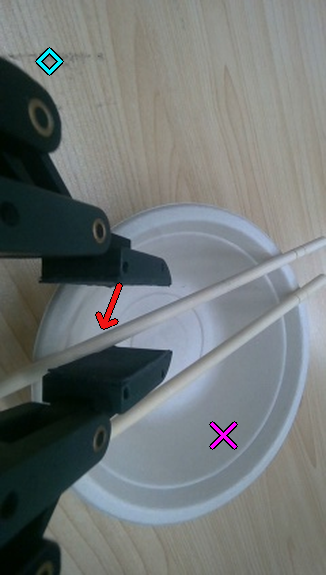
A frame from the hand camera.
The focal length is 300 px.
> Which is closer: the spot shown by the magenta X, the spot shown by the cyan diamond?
The spot shown by the cyan diamond.
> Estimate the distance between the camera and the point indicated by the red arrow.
14.9 cm.
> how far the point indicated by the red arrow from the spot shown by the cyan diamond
12.5 cm.
